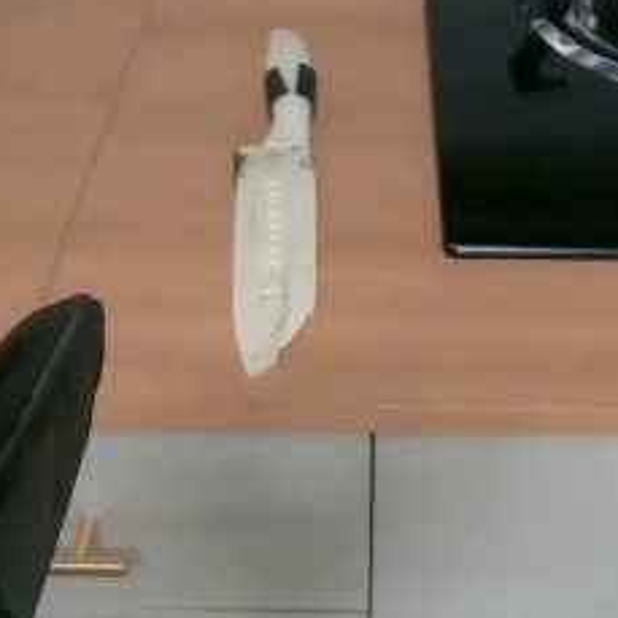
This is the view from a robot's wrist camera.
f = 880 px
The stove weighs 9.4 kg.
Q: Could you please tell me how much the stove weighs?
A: 9.4 kg
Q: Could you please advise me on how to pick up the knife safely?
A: Grip it by the handle.
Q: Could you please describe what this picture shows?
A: A knife with a pale blade and a white and black handle lies on a wood-look countertop beside a black stove, above grey cabinet fronts with a gold-coloured handle, with a dark gripper finger at the left edge.
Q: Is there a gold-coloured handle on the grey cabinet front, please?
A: Yes, there is.
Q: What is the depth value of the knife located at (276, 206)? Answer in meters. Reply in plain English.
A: Roughly 0.458m.
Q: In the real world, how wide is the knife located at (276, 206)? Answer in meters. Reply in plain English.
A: roughly 0.042m
